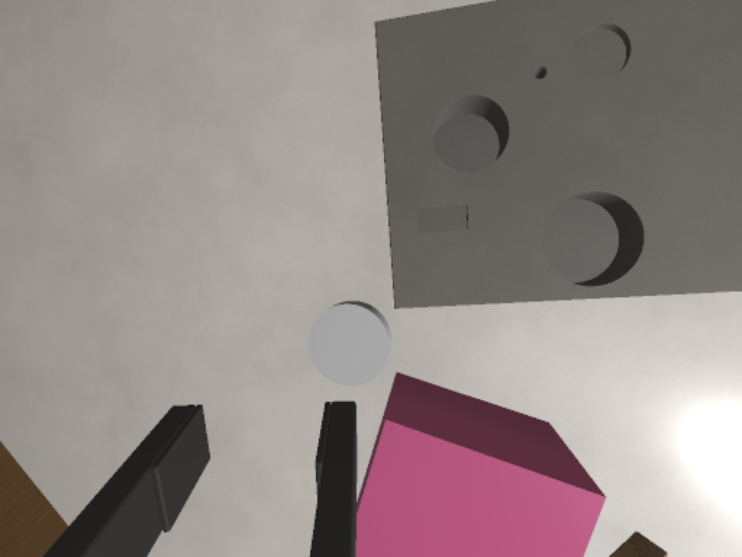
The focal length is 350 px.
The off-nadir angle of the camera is 9°.
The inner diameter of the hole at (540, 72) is 0.5 cm.
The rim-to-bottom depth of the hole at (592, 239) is 1.8 cm.
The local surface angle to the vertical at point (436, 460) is 90°.
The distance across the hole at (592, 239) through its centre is 3.8 cm.
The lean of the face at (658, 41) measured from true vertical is 90°.
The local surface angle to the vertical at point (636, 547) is 0°.
